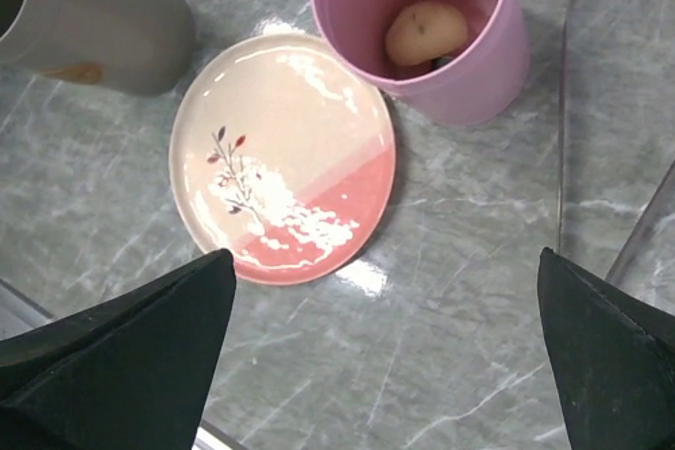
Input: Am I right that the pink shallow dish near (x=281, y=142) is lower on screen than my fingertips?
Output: No.
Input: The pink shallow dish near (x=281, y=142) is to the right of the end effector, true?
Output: no
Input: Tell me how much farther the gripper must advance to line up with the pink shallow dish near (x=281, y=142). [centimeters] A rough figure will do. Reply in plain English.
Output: 24 centimetres along the approach axis.
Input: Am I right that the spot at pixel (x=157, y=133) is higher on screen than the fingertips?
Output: Yes.
